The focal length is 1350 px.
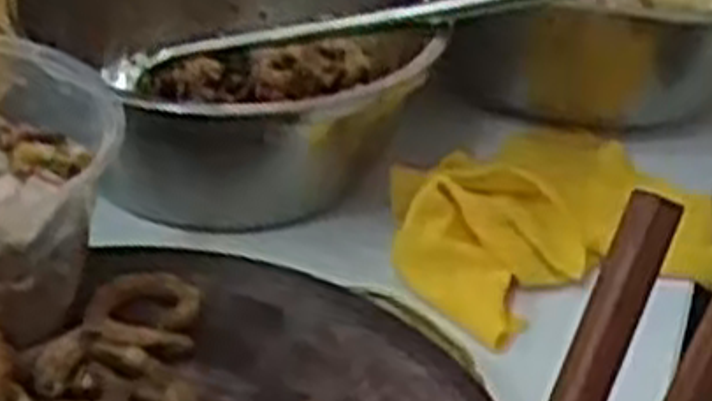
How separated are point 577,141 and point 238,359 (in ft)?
1.22

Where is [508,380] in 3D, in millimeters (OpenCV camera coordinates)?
(81, 95, 711)

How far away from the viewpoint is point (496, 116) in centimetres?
94.8

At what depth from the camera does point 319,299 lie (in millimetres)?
710

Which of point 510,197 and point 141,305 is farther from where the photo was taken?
point 510,197

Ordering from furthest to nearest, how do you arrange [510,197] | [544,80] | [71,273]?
[544,80]
[510,197]
[71,273]

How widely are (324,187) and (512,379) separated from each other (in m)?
0.17

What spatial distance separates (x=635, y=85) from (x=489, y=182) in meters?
0.17

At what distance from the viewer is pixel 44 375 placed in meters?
0.56

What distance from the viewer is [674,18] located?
2.800ft

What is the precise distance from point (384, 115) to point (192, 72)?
6.33 inches

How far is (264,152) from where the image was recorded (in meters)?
0.77

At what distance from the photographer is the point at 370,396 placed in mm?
661

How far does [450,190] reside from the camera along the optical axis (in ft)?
2.56

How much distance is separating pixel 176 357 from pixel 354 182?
0.652 ft

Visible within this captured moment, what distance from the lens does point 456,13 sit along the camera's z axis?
84.9 centimetres

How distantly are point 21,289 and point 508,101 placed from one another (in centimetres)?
41.4

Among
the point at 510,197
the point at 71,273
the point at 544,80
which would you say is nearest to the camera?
the point at 71,273

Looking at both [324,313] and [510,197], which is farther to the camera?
[510,197]

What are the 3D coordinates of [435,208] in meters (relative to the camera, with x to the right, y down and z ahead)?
(0.046, 0.005, 0.777)

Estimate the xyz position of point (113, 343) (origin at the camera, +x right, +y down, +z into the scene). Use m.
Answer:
(-0.117, 0.069, 0.654)

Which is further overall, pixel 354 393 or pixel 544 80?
pixel 544 80

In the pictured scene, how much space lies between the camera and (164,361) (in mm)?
656
